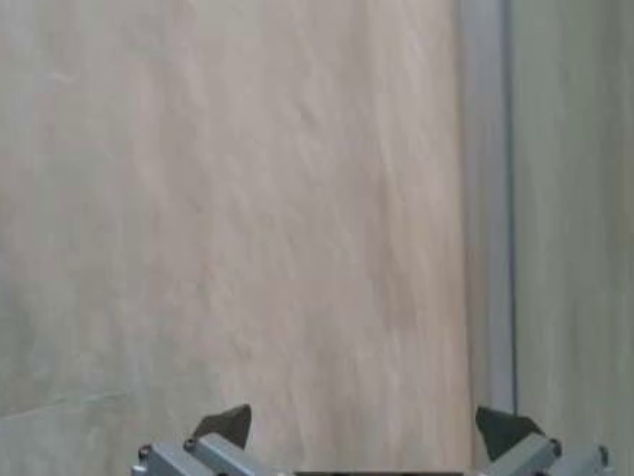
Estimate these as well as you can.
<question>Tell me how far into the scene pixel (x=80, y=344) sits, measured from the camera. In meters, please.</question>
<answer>about 0.426 m</answer>
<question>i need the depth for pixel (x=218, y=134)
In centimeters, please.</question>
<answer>about 41.9 cm</answer>
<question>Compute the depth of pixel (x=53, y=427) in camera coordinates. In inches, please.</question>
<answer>about 17.0 in</answer>
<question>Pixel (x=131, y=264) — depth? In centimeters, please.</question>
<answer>about 42.3 cm</answer>
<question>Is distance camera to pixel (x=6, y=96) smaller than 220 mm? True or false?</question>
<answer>false</answer>
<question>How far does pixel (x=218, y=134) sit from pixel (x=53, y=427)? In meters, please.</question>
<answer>about 0.246 m</answer>
